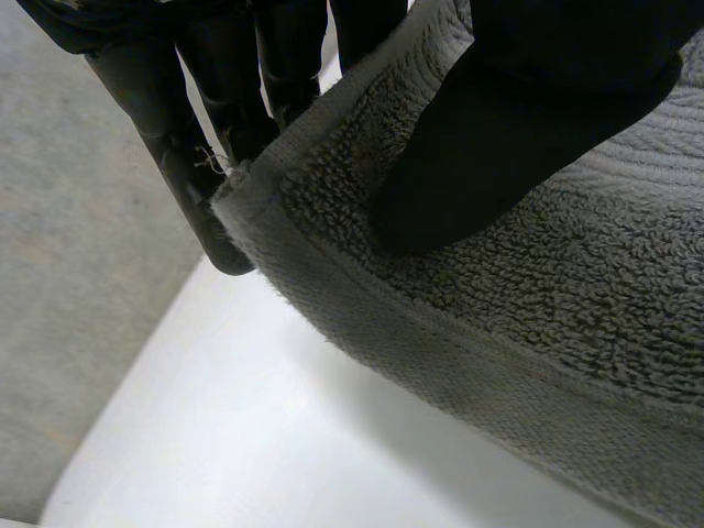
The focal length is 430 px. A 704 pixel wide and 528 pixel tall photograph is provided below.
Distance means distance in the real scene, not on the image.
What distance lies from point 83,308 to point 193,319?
13.1cm

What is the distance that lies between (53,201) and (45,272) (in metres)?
0.076

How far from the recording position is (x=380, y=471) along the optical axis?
210mm

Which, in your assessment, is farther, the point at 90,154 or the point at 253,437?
the point at 90,154

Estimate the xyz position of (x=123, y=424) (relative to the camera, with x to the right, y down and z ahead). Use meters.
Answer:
(-0.237, 0.162, 0.443)

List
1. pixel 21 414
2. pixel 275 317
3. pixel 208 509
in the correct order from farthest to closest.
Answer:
pixel 21 414
pixel 275 317
pixel 208 509

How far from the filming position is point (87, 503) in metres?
0.404

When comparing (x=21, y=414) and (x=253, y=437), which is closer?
(x=253, y=437)

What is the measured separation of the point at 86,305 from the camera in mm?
484

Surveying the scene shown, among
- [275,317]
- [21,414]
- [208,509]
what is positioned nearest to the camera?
[208,509]

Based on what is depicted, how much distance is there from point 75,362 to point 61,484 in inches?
5.16

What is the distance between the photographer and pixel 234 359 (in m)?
0.369

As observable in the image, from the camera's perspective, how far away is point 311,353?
0.992 feet

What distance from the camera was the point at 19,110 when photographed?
43.5 centimetres

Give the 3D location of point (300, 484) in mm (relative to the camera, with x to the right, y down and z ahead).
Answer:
(-29, 123, 243)

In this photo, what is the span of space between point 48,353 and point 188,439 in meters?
0.238

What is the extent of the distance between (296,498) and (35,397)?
0.389 metres

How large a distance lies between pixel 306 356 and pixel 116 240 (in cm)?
32.0

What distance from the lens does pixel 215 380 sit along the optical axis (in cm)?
37.1

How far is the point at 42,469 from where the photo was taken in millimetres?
476

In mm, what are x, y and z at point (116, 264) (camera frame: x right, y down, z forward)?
(-274, -4, 496)

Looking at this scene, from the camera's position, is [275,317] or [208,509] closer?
[208,509]

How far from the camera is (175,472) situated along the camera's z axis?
1.104ft
